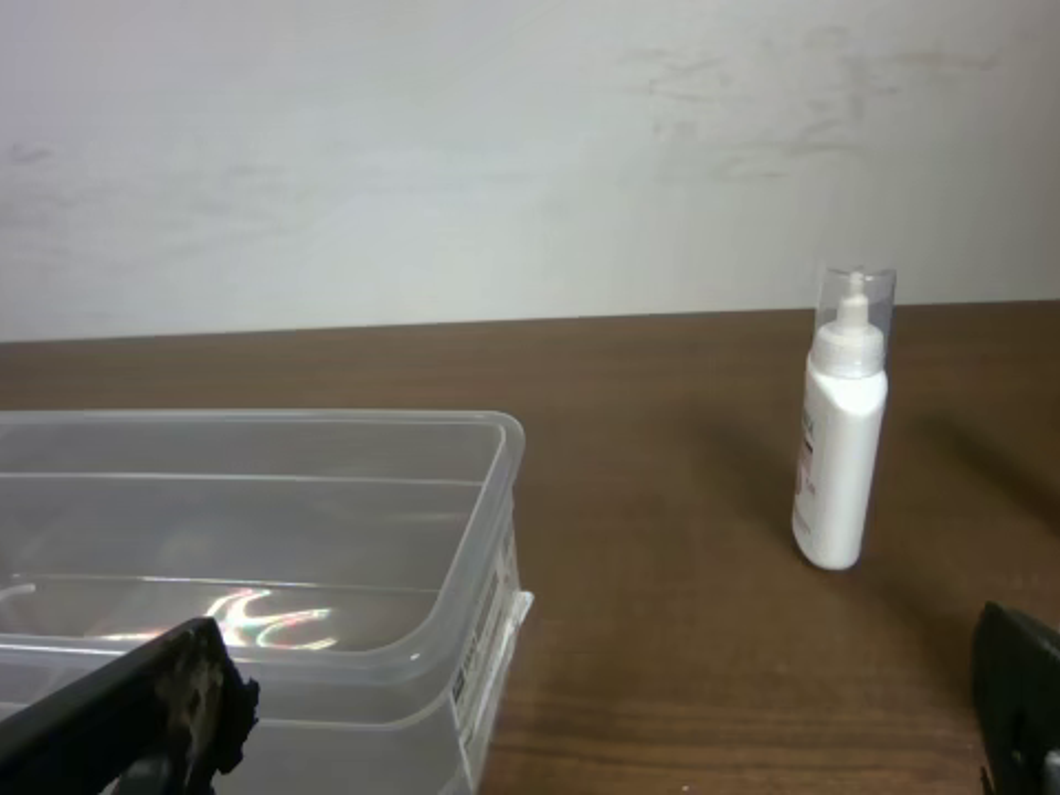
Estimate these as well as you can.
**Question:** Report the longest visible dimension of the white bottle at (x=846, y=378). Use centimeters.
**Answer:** Around 13.7 cm.

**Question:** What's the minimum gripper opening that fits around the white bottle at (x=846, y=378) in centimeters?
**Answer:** Around 3.0 cm.

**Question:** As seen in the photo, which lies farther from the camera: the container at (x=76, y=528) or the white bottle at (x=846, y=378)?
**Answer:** The container.

